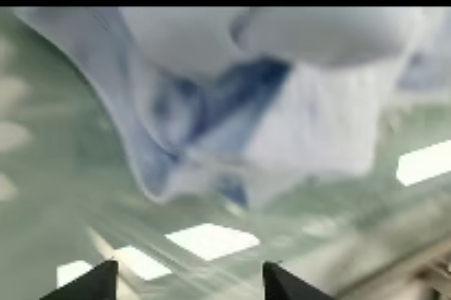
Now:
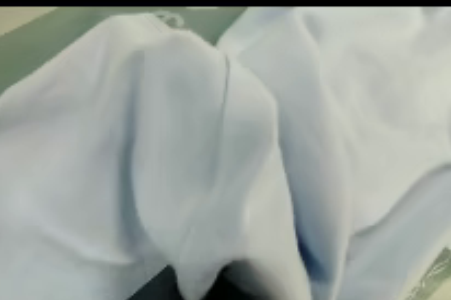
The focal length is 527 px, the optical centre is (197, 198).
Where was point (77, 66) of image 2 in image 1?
out of view
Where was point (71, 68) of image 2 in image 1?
out of view
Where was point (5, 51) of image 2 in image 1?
out of view
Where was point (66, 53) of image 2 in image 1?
out of view
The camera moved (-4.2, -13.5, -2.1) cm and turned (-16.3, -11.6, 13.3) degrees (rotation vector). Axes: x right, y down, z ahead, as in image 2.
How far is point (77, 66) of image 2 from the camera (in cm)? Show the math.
Match in image 1: out of view, so can't triangulate
Depth ≈ 16.4 cm
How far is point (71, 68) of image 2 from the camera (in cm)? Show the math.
Match in image 1: out of view, so can't triangulate
Depth ≈ 16.4 cm
